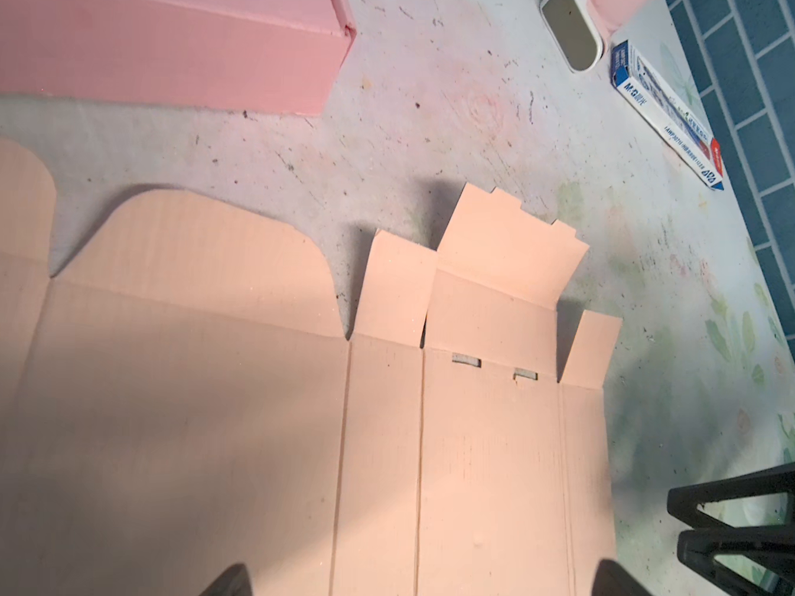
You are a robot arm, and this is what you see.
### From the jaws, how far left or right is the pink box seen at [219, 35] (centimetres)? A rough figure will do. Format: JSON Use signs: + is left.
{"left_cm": 7}

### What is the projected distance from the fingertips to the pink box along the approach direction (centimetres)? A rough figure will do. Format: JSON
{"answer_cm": 11}

